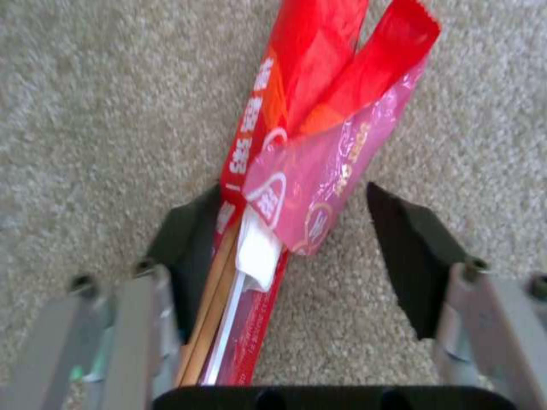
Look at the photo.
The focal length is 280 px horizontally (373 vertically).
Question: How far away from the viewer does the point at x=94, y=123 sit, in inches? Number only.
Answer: 6

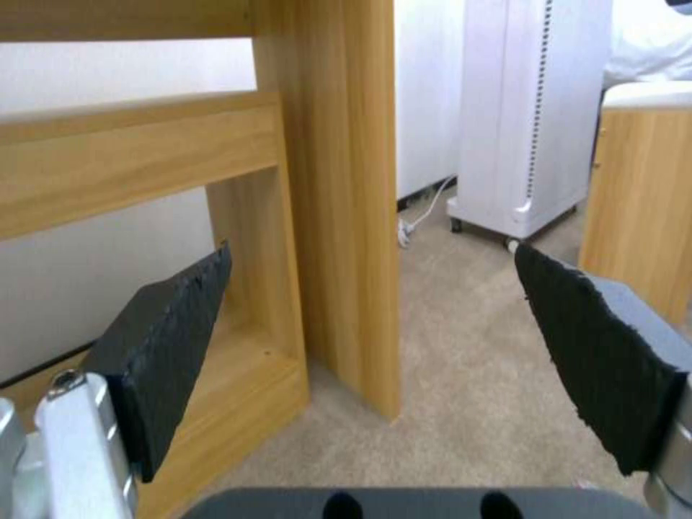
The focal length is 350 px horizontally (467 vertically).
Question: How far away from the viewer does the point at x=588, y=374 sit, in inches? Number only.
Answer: 4

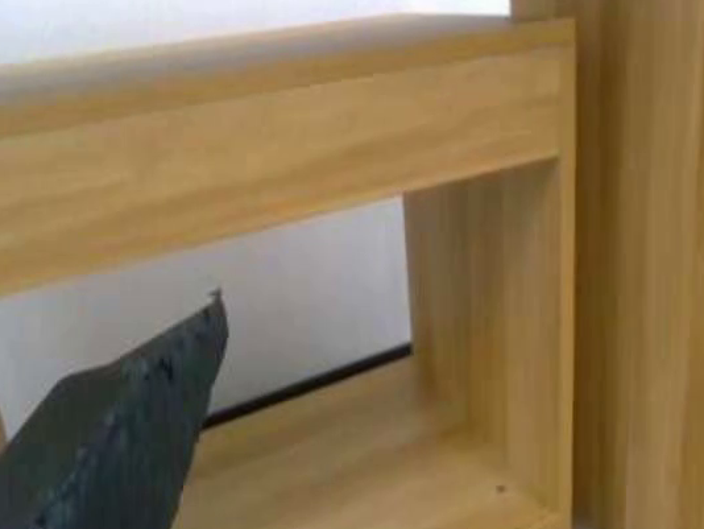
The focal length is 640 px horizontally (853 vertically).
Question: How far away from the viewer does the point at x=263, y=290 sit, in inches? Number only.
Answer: 41

